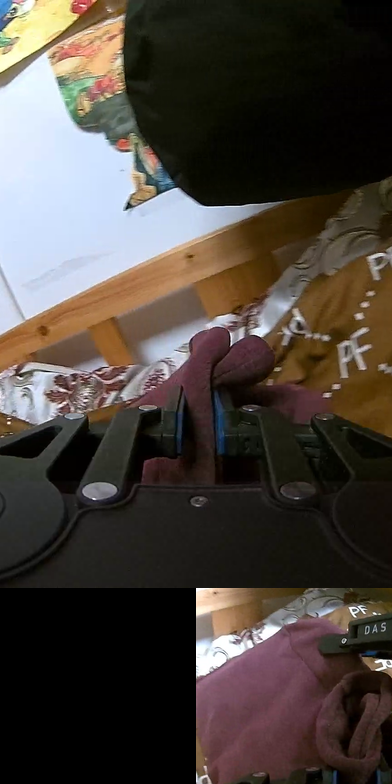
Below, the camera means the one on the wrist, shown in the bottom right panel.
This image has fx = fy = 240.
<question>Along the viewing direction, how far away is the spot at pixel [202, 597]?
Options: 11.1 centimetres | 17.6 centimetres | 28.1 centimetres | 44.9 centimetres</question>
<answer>44.9 centimetres</answer>
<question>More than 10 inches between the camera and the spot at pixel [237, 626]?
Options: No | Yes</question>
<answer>Yes</answer>
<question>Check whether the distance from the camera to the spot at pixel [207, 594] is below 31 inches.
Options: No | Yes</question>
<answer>Yes</answer>
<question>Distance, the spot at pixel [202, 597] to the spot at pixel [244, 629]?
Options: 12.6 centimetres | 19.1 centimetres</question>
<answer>12.6 centimetres</answer>
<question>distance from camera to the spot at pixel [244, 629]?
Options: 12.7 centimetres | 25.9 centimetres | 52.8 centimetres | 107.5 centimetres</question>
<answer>52.8 centimetres</answer>
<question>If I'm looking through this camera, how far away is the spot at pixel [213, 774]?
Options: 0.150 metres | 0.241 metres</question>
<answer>0.241 metres</answer>
